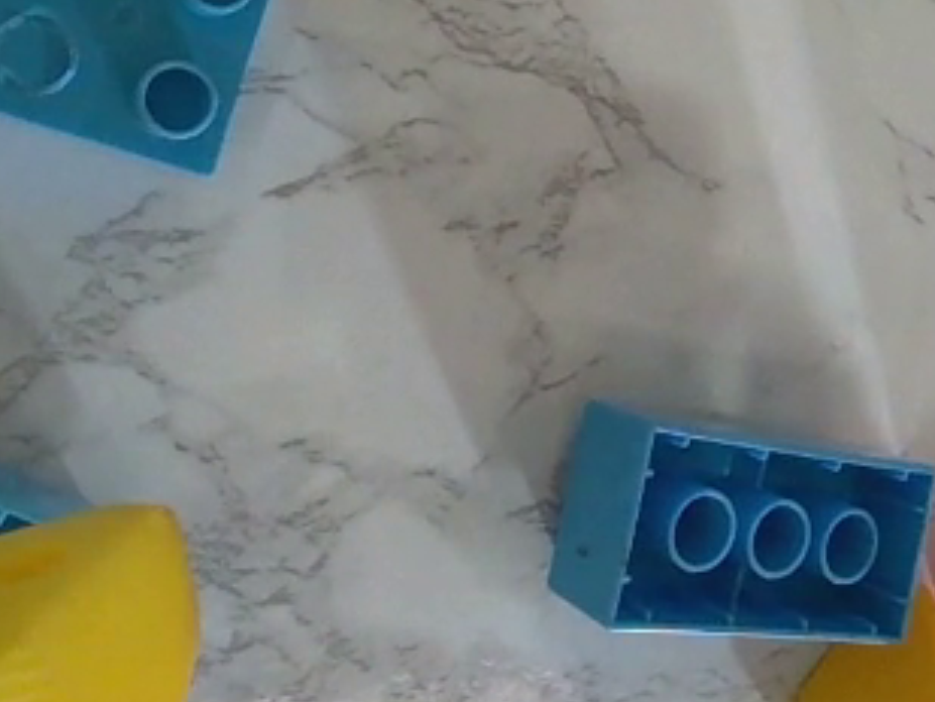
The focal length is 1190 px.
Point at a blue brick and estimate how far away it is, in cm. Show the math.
Pixel: (739, 528)
Opposite edges: (721, 634), (757, 441)
Apparent span = √((757 − 721)² + (634 − 441)²) = 196 px
Physical span ≈ 3.1 cm
Depth = focal length × physical span ÷ apparent span = 1190 × 3.1 ÷ 196 = 18.8 cm
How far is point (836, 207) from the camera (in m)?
0.23
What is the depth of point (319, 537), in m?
0.18
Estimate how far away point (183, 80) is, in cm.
14.4
